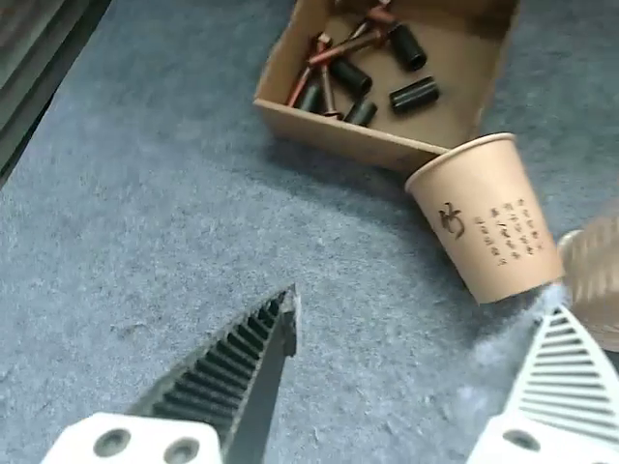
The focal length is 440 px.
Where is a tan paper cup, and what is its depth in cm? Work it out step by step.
Pixel: (474, 193)
Opposite edges: (454, 148), (510, 295)
Apparent size = √((510 − 454)² + (295 − 148)²) = 157 px
Physical size ≈ 8.6 cm
Depth = focal length × physical size ÷ apparent size = 440 × 8.6 ÷ 157 = 24.1 cm
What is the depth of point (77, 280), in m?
0.363
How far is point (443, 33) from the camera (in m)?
0.360
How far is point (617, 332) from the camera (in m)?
0.213
